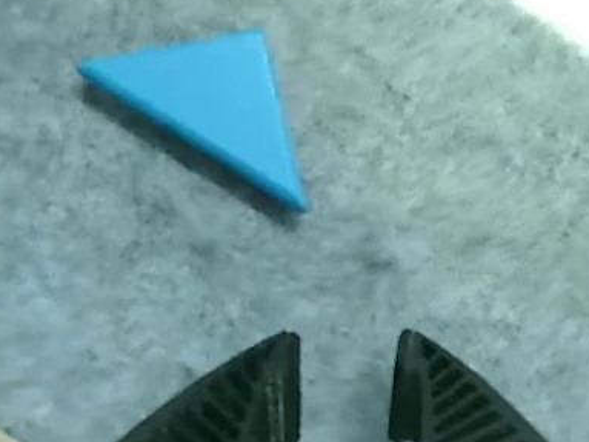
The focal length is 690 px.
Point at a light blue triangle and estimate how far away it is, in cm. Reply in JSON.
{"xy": [206, 102], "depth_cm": 12.2}
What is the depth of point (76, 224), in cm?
12.5
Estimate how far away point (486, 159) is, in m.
0.14
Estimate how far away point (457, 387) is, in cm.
10.8
